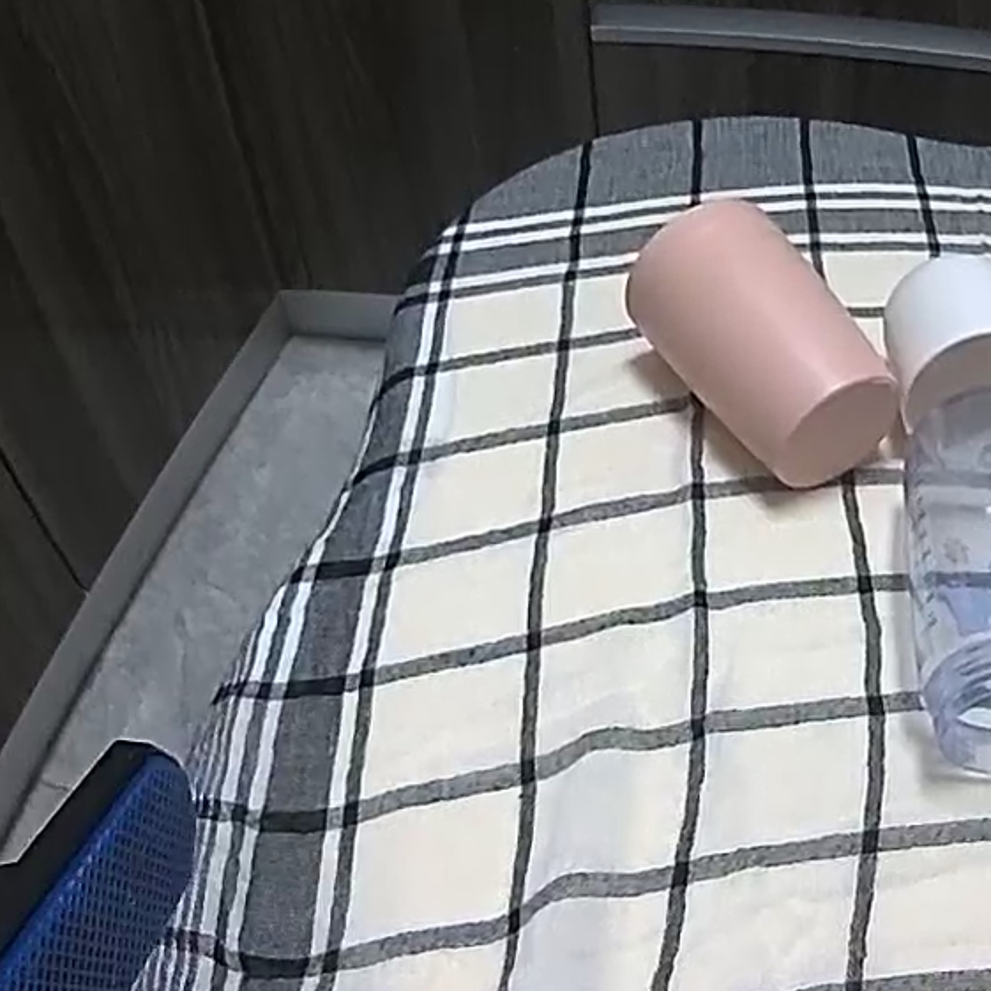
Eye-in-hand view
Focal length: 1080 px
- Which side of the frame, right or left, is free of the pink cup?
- Left
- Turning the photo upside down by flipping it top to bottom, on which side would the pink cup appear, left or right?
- Right
